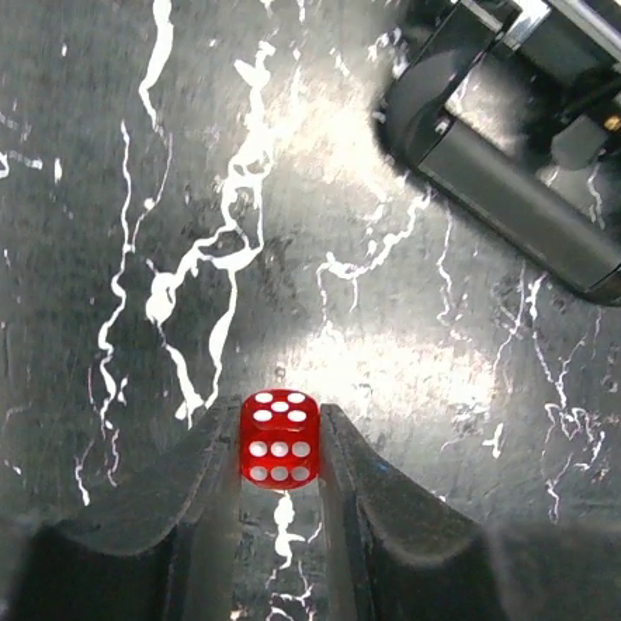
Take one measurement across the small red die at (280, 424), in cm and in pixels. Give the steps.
Real span ~ 2.3 cm
Opposite edges: (280, 389), (280, 488)
Span in pixels = 488 - 389 = 99 px
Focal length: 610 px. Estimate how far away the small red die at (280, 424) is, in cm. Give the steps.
Depth = focal length * real span / span in pixels = 610 * 2.3 / 99 = 14.2 cm
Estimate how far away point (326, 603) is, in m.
0.288
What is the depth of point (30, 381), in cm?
25.5
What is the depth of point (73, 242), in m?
0.243
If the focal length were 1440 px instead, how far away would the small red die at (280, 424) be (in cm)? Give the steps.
Depth = focal length * real span / span in pixels = 1440 * 2.3 / 99 = 33.5 cm
